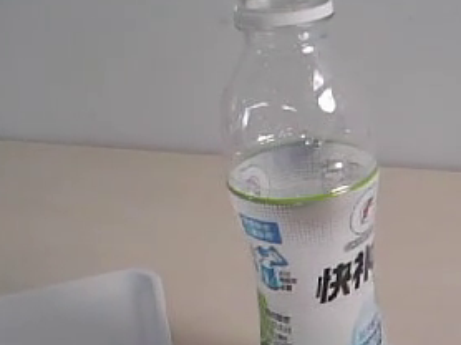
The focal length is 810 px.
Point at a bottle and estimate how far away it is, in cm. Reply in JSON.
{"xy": [304, 176], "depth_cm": 35.5}
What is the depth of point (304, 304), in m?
0.382
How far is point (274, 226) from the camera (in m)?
0.362
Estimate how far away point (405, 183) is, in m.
0.691
